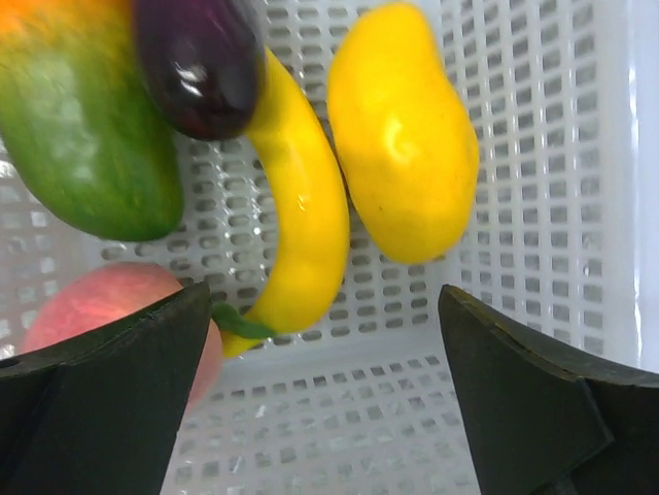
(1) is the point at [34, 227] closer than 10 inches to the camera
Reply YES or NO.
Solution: YES.
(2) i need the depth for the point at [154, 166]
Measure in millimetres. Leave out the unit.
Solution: 159
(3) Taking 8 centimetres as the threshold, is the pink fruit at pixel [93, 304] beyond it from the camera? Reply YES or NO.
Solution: YES.
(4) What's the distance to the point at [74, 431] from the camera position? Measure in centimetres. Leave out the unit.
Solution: 7.4
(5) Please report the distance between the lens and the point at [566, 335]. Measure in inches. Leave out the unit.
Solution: 6.9
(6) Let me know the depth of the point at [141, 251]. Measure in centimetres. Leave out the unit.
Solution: 20.7
